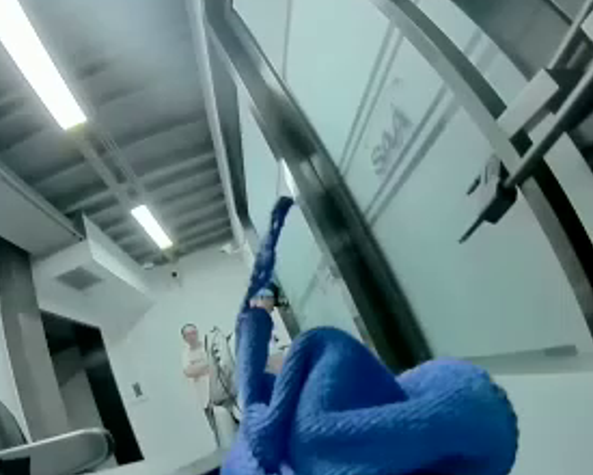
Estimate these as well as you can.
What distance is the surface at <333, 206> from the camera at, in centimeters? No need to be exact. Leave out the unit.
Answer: 109
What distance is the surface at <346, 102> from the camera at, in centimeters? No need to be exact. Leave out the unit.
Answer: 84
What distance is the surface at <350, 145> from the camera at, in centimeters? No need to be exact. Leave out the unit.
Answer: 91
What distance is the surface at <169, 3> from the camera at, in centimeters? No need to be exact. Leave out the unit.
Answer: 208
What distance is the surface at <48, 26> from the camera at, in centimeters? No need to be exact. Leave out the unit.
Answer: 175
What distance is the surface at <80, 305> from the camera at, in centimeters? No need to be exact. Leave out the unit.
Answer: 393
